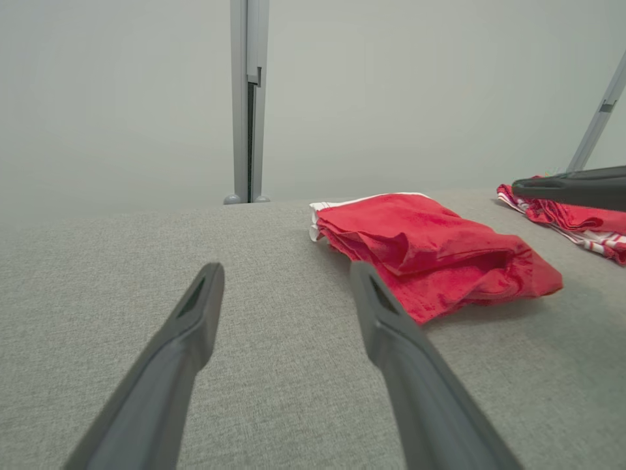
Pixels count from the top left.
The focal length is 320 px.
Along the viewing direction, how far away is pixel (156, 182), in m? About 0.662 meters from the camera.
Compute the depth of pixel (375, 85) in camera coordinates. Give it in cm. Somewhere near 70.8 centimeters.
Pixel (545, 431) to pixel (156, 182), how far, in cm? That's roughly 70.5 centimeters.
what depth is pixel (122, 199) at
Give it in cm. Roughly 65.3 centimeters.
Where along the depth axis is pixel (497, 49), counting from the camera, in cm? It's roughly 76.2 centimeters from the lens.
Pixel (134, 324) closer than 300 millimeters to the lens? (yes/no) yes
